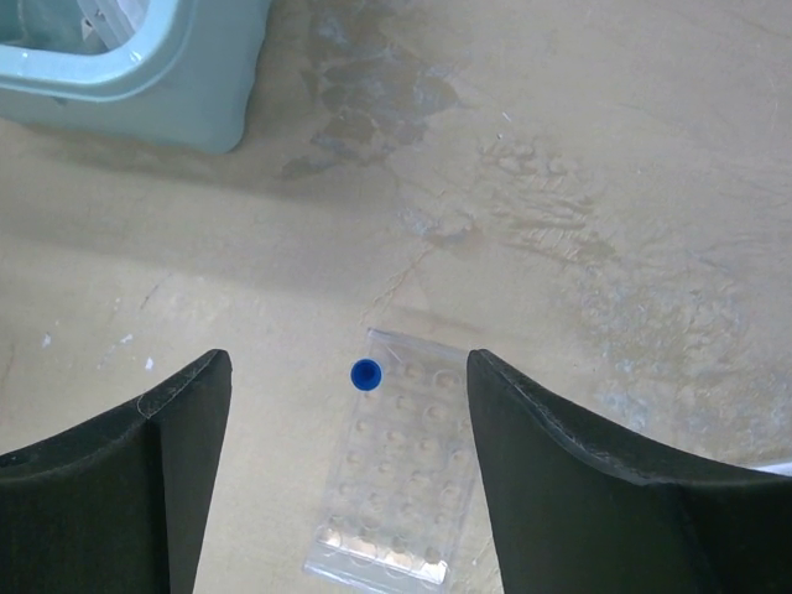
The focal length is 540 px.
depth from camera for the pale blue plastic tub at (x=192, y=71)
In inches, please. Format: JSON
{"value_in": 9.1}

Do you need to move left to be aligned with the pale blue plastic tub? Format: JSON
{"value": true}

